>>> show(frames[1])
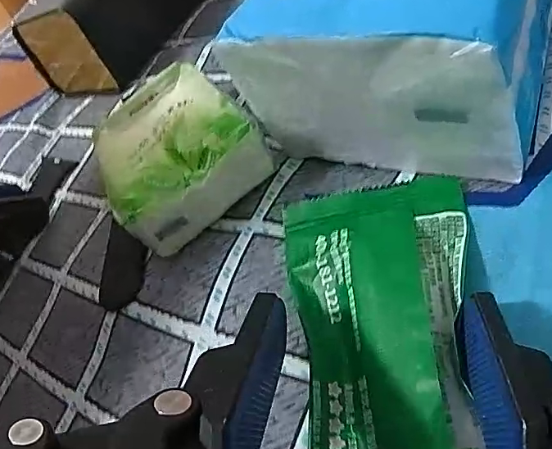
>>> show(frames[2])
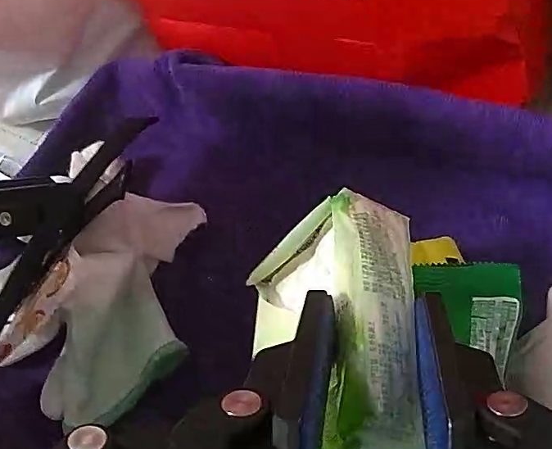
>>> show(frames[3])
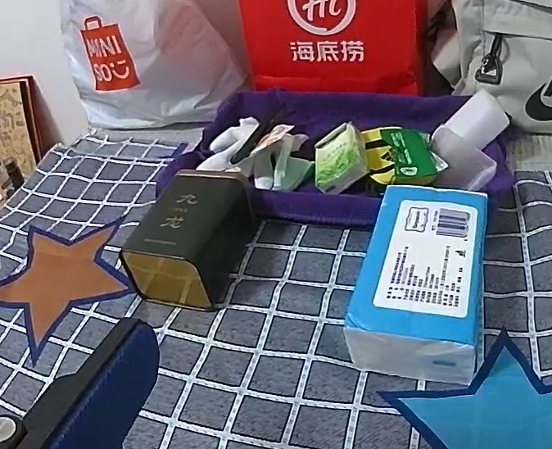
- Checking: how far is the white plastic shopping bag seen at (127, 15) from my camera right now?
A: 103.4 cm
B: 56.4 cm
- B: 56.4 cm
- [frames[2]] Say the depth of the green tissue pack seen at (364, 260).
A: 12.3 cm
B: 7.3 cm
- A: 12.3 cm
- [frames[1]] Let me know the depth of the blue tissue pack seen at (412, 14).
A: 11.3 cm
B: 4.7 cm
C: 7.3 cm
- A: 11.3 cm
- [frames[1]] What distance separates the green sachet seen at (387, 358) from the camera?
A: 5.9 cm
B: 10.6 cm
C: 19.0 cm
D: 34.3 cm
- B: 10.6 cm
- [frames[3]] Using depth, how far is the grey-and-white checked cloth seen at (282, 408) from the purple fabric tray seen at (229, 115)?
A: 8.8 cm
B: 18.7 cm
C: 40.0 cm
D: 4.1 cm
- C: 40.0 cm
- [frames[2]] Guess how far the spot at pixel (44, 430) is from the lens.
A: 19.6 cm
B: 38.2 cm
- A: 19.6 cm
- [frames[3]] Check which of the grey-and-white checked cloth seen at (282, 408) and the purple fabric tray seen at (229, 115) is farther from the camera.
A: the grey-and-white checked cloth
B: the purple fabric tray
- B: the purple fabric tray
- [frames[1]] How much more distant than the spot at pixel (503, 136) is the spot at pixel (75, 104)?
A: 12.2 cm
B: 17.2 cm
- B: 17.2 cm
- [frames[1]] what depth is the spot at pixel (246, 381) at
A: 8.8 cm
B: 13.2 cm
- A: 8.8 cm
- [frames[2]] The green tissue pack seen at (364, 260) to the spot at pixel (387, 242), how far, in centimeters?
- 1.1 cm
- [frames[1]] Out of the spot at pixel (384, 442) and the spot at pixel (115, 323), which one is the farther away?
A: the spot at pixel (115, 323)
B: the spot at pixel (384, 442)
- A: the spot at pixel (115, 323)
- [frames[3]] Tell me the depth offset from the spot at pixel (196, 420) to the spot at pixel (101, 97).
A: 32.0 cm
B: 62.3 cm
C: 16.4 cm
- A: 32.0 cm
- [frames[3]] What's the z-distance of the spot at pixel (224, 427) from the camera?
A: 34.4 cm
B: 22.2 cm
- A: 34.4 cm
